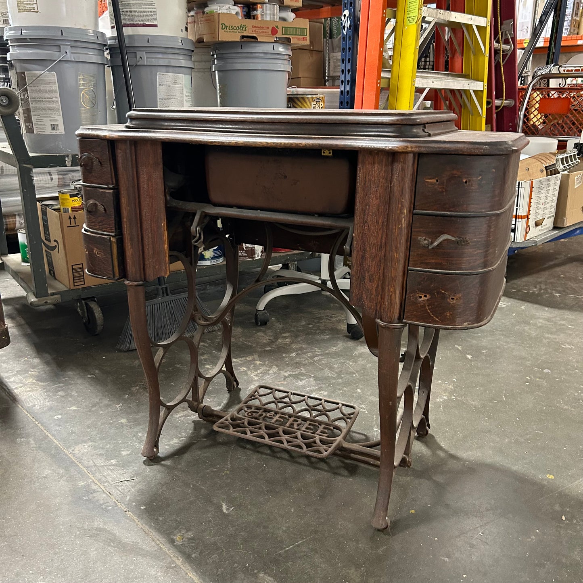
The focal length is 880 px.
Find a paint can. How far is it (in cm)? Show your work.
Location: (306, 101)
Endpoints: (287, 101), (325, 101)
Span in the image = 325 - 287 = 38 px
Actual span ≈ 14.1 cm
Distance = focal length * actual span / span in the image = 880 * 14.1 / 38 = 326.5 cm
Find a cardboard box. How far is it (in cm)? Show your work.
Location: (245, 29)
Endpoints: (188, 27), (308, 31)
Span in the image = sqrt((308 - 188)^2 + (31 - 27)^2) = 120 px
Actual span ≈ 41.0 cm
Distance = focal length * actual span / span in the image = 880 * 41.0 / 120 = 300.7 cm
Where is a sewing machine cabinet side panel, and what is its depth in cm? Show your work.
Location: (383, 232)
Endpoints: (378, 318), (386, 151)
Span in the image = sqrt((386 - 378)^2 + (318 - 151)^2) = 167 px
Actual span ≈ 35.6 cm
Distance = focal length * actual span / span in the image = 880 * 35.6 / 167 = 187.6 cm
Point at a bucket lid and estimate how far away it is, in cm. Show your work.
Location: (54, 34)
Endpoints: (4, 32), (107, 37)
Span in the image = sqrt((107 - 4)^2 + (37 - 32)^2) = 103 px
Actual span ≈ 30.8 cm
Distance = focal length * actual span / span in the image = 880 * 30.8 / 103 = 263.1 cm
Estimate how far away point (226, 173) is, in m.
2.051
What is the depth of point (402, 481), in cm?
223.3
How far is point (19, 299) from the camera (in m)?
3.353
